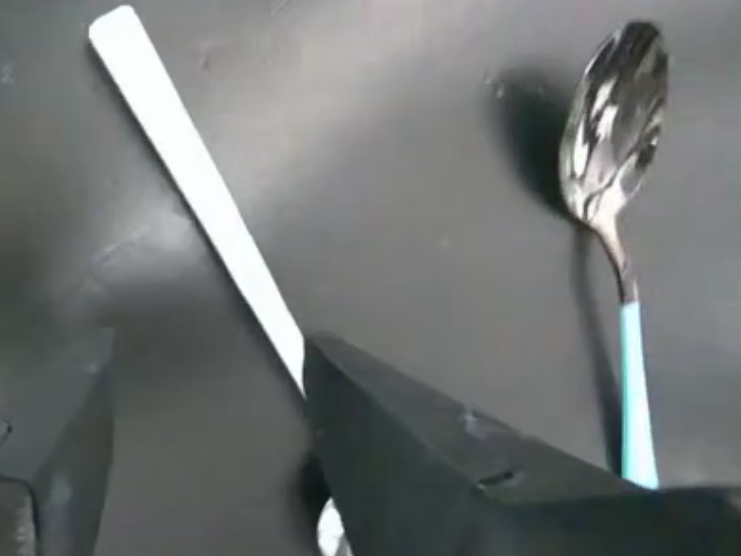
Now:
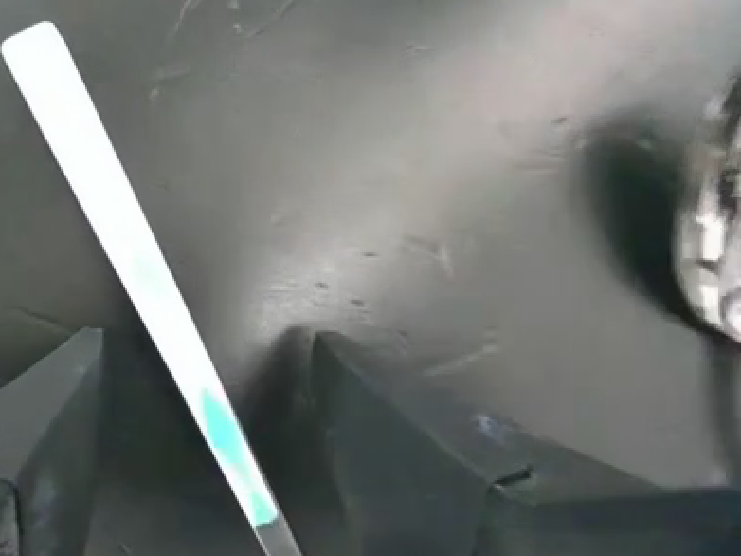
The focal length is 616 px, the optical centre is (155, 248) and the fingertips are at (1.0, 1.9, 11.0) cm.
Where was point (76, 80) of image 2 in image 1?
[154, 56]
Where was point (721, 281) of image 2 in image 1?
[585, 189]
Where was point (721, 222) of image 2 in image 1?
[585, 148]
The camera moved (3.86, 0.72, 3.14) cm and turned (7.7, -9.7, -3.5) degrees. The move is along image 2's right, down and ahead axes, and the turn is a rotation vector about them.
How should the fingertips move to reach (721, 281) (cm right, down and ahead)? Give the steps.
Same point in image 1: (585, 189)
Lens distortion: small
Without the rotation = (585, 189) rotated by (-7.7, 9.7, 3.5) degrees = (763, 303)
Shift in x = 763 − 721 = 42 px
Pixels from centre = 763 − 155 = 608 px
Depth = (focal length × move right − pixels from centre × move ahead) / shift = (616 × 3.86 − 608 × 3.14) / 42 = (2377.76 − 1909.12) / 42 = 468.64 / 42 = 11.2 cm
Right of the camera = (x − centre x) × depth / focal length = (721 − 155) × 11.2 / 616 = 10.3 cm
Down from the camera = (y − centre y) × depth / focal length = (281 − 248) × 11.2 / 616 = 0.6 cm
From the fingertips = (right, down, depth) − fingertips = (10.3, 0.6, 11.2) − (1.0, 1.9, 11.0) = (9.3, -1.3, 0.2) cm
Is that point where the fingertips would close? no
